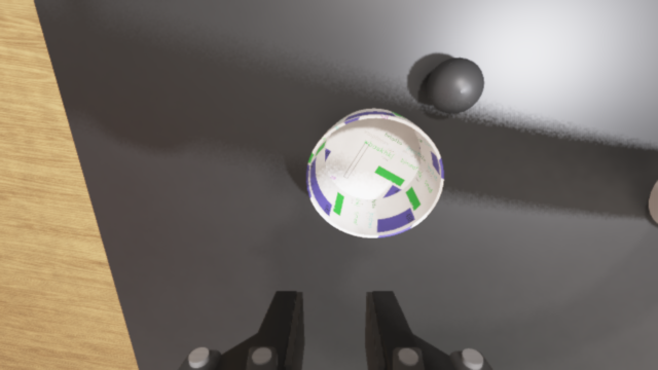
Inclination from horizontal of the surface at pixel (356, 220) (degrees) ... 82
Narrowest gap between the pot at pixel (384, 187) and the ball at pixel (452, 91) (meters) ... 0.019
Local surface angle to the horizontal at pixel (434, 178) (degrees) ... 83
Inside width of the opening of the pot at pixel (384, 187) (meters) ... 0.100
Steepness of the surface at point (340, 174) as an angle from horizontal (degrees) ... 0
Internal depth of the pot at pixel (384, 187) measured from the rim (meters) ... 0.049
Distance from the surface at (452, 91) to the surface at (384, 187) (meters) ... 0.109
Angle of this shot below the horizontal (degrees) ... 62
